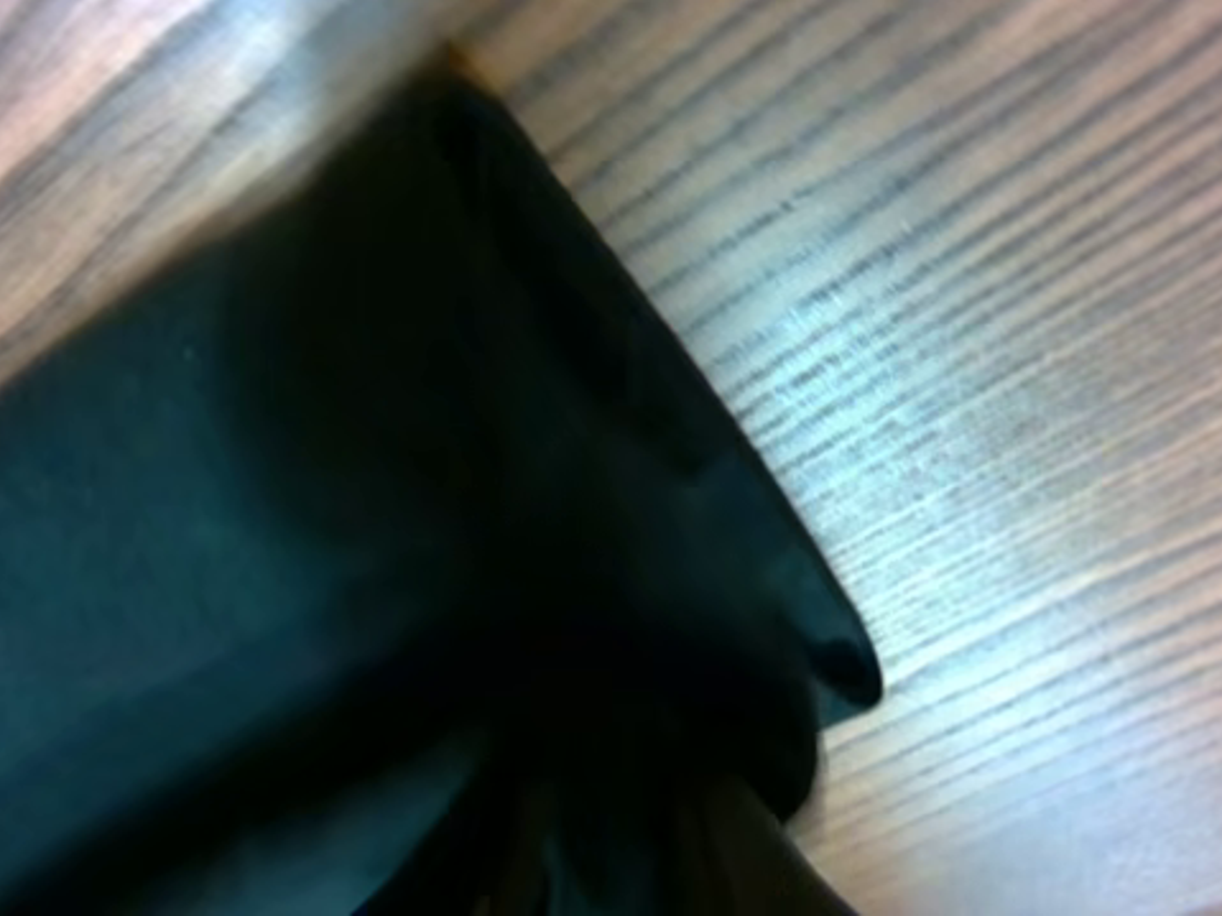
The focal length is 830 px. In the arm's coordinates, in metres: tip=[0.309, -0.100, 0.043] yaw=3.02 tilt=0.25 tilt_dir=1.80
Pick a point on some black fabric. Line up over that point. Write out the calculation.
Black fabric: pixel (338, 605)
Going straight down, the gripper lands at: (579, 487)
Gap right in the image ≈ -0.042 m
Gap up in the image ≈ -0.024 m
Image right, in the arm's axes = (cos(yaw), sin(yaw)) = (cos(3.02), sin(3.02)) = (-0.993, 0.121)
Image up, in the arm's axes = (-sin(yaw), cos(yaw)) = (-0.121, -0.993)
Move = gap right * image right + gap up * image up = -0.042 * (-0.993, 0.121) + (-0.024) * (-0.121, -0.993) = (0.045, 0.019) m
Goal = tip + move = (0.309, -0.100) + (0.045, 0.019) = (0.354, -0.081) m
Length of the move = sqrt(0.045^2 + 0.019^2) = 0.049 m
Lined up before moving (within 0.02 m)? 0.049 >= 0.02, so no
